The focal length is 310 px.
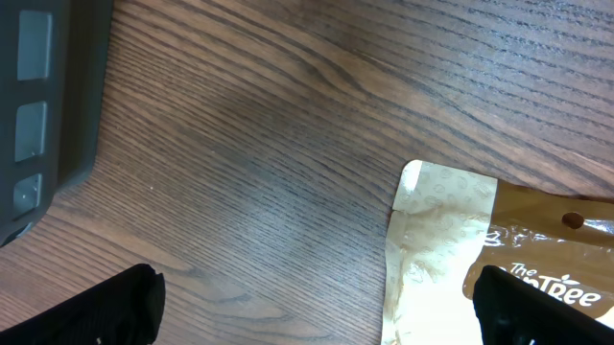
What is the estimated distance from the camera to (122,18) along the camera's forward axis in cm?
16.1

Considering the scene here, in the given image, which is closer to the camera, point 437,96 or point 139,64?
point 437,96

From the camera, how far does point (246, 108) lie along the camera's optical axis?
0.16 metres

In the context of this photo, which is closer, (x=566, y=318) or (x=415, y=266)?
(x=566, y=318)

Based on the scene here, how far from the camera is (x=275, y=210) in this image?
7.13 inches

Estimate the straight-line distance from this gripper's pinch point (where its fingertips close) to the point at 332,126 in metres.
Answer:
0.09

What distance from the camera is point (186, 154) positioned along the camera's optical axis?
0.18 m

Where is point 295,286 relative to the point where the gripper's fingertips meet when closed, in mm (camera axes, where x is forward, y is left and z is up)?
(102, 6, -38)

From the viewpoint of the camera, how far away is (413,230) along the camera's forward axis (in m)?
0.17

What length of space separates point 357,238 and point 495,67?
10.8cm

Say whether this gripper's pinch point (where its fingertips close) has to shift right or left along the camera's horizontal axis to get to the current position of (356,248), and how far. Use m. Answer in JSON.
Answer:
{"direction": "right", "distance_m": 0.029}

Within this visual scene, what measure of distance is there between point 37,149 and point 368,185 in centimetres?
16.1

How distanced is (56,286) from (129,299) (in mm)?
237

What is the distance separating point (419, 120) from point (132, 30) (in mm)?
154

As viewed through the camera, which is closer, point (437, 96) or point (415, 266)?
point (437, 96)

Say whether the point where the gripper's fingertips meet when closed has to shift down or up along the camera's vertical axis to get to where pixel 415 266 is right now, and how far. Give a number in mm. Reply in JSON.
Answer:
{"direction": "down", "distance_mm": 19}

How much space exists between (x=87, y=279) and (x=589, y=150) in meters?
0.33

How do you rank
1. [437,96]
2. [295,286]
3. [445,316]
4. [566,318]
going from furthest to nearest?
1. [295,286]
2. [445,316]
3. [437,96]
4. [566,318]

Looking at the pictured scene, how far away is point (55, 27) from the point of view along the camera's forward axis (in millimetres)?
130

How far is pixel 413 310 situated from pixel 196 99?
0.544 feet

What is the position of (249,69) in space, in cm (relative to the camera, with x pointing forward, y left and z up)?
(15.7, 2.9, 5.2)

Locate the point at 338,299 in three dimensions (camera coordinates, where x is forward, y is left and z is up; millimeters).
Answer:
(194, -19, -79)

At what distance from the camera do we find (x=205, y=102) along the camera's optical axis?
6.58 inches

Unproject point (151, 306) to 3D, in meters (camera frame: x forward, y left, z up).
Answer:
(0.089, 0.045, -0.038)

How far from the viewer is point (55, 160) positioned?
153 millimetres

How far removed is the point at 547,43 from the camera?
129 mm

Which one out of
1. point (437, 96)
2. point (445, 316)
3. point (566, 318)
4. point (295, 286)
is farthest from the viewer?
point (295, 286)
